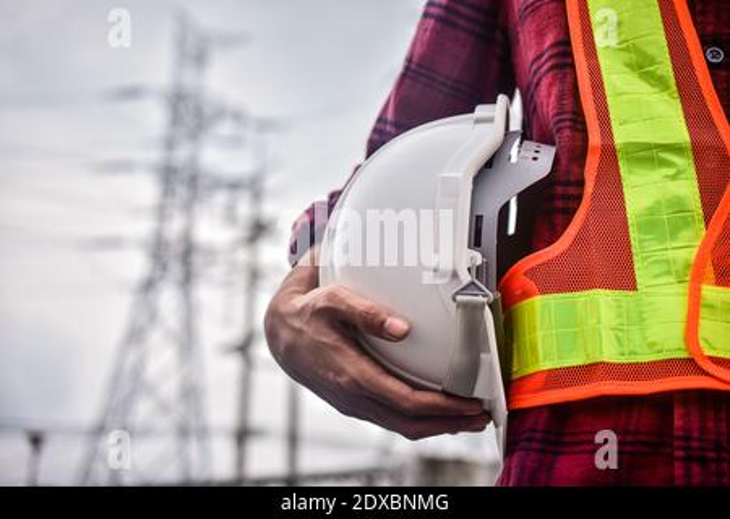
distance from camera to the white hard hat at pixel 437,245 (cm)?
110.0 centimeters.
